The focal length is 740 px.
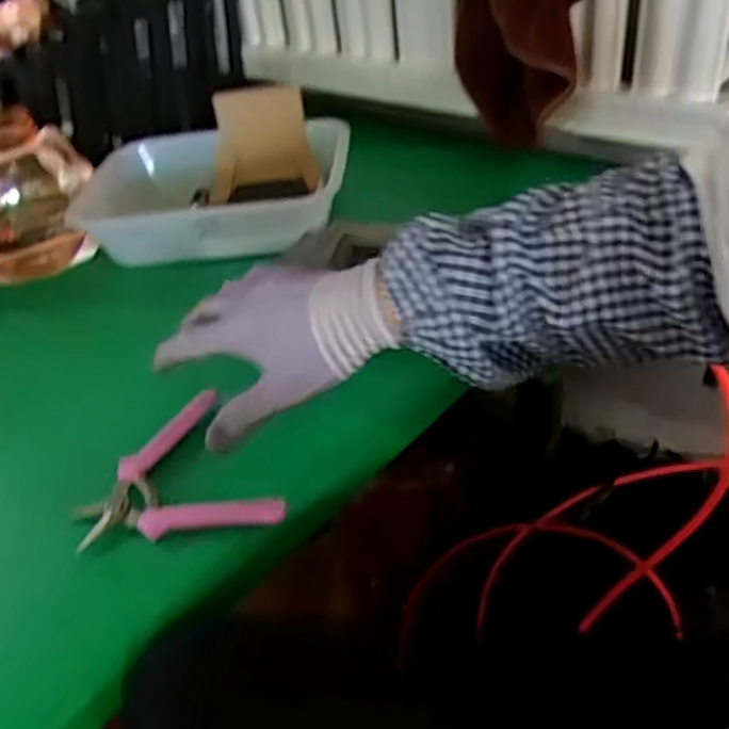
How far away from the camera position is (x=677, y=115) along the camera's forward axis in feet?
2.240

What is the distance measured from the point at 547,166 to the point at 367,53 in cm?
28.4

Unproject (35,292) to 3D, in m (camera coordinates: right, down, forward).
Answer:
(-0.331, -0.072, 0.741)

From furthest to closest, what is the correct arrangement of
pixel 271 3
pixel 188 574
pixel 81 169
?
pixel 271 3, pixel 81 169, pixel 188 574

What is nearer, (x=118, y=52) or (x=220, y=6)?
(x=118, y=52)

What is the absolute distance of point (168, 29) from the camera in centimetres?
100.3

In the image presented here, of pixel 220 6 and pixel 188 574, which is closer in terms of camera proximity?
pixel 188 574

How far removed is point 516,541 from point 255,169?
1.909 ft

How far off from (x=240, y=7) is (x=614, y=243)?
0.801 meters

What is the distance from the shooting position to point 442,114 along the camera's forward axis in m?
0.851

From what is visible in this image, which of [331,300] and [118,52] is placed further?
[118,52]

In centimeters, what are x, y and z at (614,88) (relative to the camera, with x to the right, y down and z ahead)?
(24.2, -26.7, 71.3)

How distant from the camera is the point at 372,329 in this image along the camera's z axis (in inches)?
16.55

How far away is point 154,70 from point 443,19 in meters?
0.450

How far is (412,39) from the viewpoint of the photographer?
0.871 metres

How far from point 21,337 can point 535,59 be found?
562 mm

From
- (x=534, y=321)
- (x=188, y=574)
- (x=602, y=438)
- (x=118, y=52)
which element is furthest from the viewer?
(x=602, y=438)

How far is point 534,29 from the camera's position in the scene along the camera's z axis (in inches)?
25.15

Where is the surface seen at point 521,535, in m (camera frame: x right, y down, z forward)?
(0.211, 0.229, 0.987)

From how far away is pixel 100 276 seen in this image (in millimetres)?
757

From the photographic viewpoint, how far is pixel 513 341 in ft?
1.358

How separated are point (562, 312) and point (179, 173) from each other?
58.4cm

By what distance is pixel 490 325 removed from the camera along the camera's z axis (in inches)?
15.98
